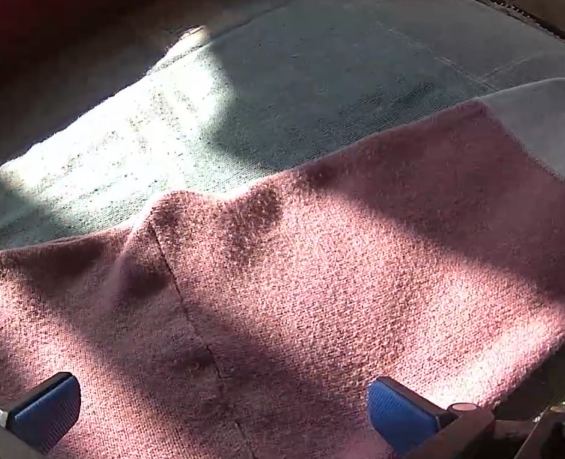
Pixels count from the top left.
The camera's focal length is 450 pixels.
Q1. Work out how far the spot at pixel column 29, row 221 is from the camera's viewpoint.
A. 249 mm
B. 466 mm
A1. A

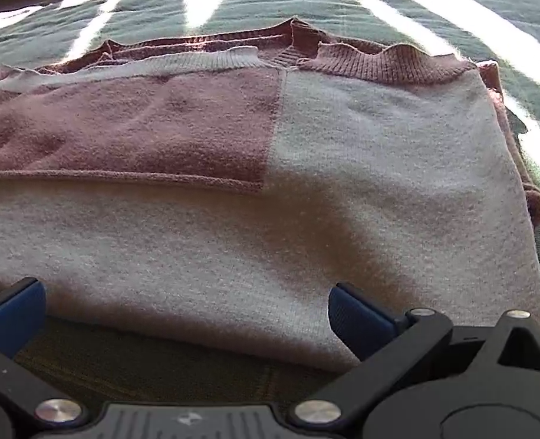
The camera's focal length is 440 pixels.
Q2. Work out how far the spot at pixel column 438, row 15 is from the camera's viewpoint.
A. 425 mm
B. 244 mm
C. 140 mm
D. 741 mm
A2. A

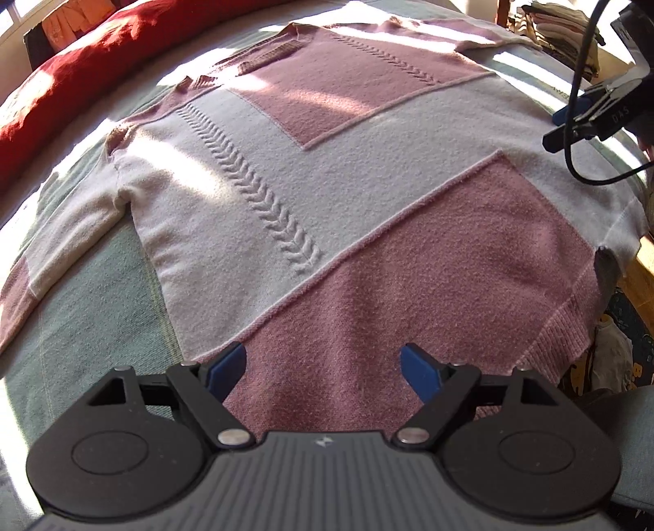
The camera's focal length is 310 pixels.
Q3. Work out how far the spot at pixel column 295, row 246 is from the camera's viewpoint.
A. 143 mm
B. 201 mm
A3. B

